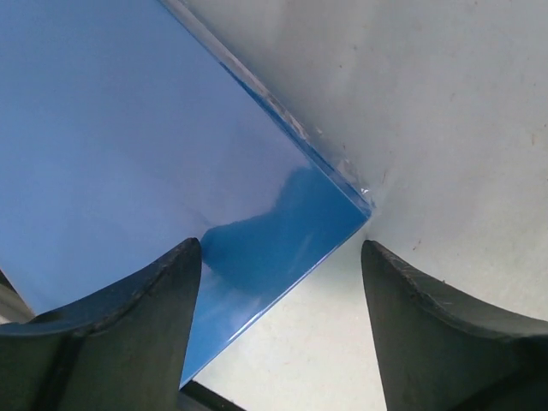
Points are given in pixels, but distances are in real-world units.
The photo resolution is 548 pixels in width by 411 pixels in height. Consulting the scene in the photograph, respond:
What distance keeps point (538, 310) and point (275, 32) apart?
149 millimetres

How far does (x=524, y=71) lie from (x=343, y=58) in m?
0.062

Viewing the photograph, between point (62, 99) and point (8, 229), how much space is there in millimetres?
77

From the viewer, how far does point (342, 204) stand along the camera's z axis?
132 mm

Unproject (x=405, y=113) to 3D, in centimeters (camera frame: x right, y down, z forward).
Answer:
(4.9, -3.5, 13.6)

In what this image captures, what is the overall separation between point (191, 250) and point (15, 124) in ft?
0.389

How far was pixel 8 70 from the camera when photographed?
17.6 cm

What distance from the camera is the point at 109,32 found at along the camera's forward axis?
155mm

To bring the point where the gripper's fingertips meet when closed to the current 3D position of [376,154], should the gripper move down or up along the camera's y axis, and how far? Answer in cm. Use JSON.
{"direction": "up", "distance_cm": 3.8}

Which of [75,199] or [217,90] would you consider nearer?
[217,90]

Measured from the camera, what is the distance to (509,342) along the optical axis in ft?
0.154

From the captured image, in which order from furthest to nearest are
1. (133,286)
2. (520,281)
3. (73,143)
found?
(73,143) > (520,281) > (133,286)

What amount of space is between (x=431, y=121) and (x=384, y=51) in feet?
0.102

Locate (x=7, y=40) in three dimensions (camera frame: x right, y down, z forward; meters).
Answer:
(-0.123, -0.076, 0.173)

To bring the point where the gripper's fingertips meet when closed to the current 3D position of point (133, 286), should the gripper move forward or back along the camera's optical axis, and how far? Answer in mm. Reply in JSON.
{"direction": "back", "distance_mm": 50}

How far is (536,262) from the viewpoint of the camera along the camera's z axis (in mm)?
133

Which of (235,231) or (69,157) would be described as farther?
(69,157)

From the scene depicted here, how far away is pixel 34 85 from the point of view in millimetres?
173

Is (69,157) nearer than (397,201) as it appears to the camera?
No

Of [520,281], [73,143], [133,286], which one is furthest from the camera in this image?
[73,143]

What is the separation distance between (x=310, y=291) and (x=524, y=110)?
109mm

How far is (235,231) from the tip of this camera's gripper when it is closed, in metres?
0.021

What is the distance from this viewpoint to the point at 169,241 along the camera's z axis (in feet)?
0.533

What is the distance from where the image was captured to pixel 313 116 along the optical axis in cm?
14.7

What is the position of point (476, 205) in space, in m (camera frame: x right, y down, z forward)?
(0.077, 0.000, 0.136)

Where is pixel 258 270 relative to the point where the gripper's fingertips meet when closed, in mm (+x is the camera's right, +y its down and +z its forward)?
(-10, 8, 0)

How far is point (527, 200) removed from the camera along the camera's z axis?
130 mm
